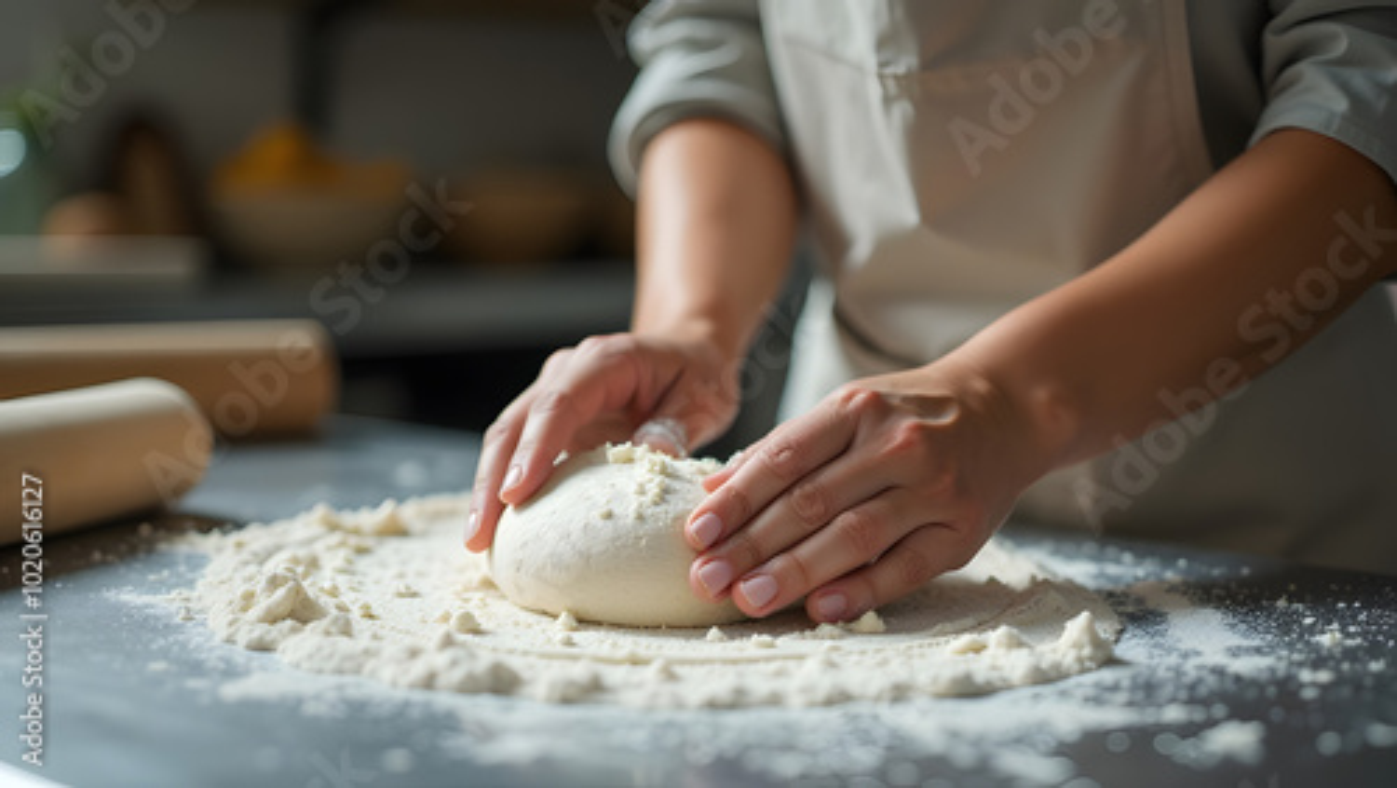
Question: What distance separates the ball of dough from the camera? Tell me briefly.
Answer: Maybe 1.08 m.

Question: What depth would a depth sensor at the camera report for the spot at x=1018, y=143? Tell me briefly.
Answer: Close to 1.31 m.

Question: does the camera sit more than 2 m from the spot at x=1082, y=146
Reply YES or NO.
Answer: NO.

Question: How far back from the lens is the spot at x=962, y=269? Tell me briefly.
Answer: That's 1.34 m.

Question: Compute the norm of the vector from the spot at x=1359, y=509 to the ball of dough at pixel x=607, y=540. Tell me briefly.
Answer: The distance is about 0.49 m.

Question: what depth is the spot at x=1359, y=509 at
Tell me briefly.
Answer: About 1.30 m.

